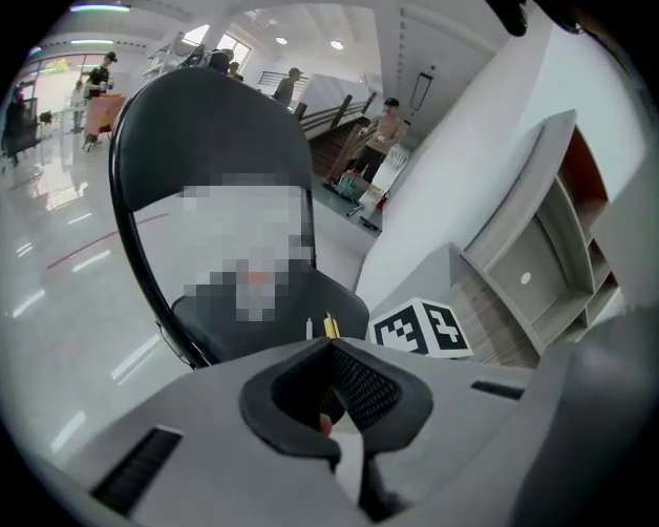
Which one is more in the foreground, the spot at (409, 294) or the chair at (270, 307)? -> The chair at (270, 307).
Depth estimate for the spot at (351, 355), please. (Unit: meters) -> About 0.081 meters.
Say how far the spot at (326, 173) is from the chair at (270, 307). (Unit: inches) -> About 136.8 inches.
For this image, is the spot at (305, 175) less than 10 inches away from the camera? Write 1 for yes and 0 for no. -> 0
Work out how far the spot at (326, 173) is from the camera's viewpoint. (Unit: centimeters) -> About 314.9 centimeters.
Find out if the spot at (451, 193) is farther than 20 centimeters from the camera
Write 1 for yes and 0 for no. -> 1
